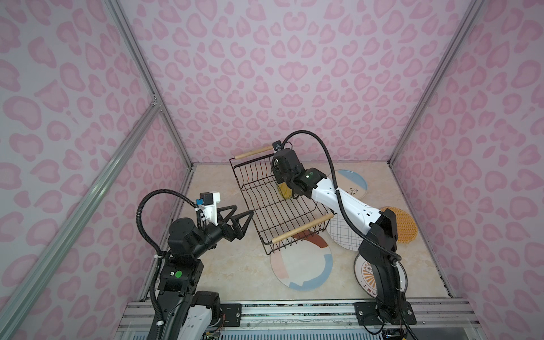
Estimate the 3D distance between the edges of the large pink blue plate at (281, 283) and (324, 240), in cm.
25.4
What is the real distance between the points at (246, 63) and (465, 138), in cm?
89.0
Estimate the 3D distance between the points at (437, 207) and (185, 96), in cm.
122.8
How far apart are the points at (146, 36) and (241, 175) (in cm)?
64.2
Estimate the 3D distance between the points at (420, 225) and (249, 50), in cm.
109.2
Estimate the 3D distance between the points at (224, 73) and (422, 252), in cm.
113.0
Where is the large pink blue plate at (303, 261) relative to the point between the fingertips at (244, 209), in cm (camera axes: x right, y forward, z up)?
20.9, 20.8, -24.5
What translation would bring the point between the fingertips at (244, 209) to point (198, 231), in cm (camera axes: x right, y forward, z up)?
-9.5, -12.7, -4.1
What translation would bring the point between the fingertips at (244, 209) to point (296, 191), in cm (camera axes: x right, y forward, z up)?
16.2, -4.3, 5.9
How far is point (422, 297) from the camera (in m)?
0.788
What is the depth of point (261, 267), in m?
0.859
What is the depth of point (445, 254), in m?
0.886
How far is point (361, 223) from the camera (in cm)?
52.3
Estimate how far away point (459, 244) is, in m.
0.821
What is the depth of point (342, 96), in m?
0.965
